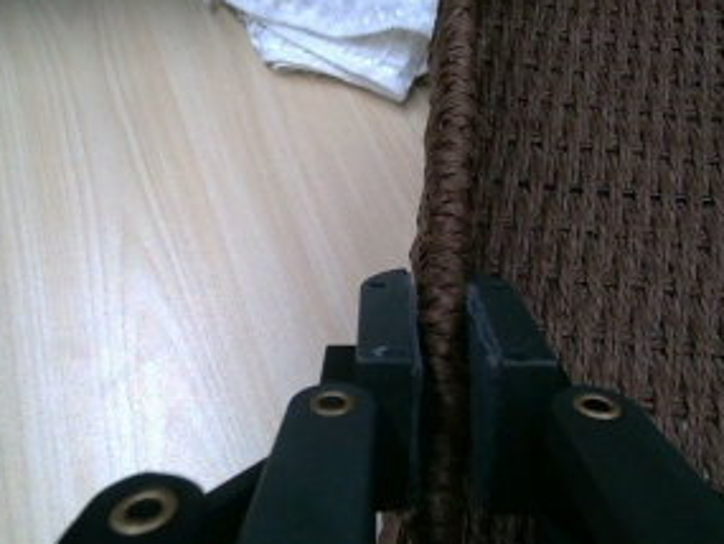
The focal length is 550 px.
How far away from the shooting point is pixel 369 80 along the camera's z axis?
274 mm

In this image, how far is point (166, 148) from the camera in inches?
10.02

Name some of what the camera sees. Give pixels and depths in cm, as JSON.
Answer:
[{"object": "cloth", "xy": [328, 19], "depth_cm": 27.8}]

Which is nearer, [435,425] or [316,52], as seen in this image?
[435,425]

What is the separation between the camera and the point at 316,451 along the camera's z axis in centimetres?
6.2

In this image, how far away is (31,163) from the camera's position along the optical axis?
0.248m

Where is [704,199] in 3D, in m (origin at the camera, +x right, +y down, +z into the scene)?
(0.153, -0.032, 0.241)

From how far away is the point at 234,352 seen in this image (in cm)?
20.9

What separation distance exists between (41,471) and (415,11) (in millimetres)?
255

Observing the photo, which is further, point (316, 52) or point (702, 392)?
point (316, 52)

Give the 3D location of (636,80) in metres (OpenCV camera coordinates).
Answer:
(0.140, -0.098, 0.276)

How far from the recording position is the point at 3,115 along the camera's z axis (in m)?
0.260

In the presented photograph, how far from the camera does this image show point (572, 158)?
24.9cm

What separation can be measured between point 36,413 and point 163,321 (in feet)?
0.171

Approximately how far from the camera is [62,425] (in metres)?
0.195

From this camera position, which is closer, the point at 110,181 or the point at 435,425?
the point at 435,425

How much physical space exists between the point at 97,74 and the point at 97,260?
0.107 m

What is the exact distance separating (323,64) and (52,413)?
19.6cm
